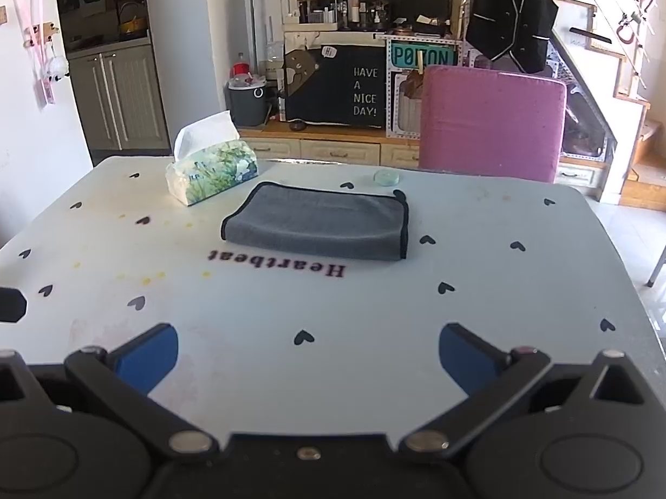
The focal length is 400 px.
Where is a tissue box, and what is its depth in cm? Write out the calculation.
Pixel: (217, 168)
Opposite edges: (169, 189), (253, 152)
Size in the image = sqrt((253 - 169)^2 + (189 - 152)^2) = 92 px
Physical size: about 19.0 cm
Distance = focal length * physical size / size in the image = 400 * 19.0 / 92 = 82.6 cm
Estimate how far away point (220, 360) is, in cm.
46.9
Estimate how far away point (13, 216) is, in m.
1.110
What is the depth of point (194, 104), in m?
2.439
